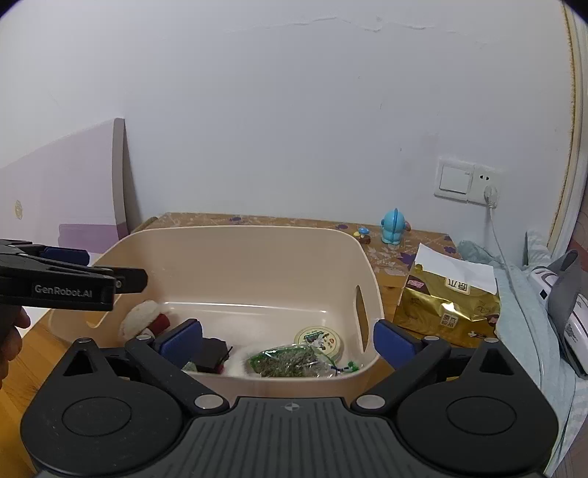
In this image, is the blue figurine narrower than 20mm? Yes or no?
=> No
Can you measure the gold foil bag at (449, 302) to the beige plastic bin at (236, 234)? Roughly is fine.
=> ~268mm
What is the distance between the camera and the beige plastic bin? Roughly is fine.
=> About 324mm from the camera.
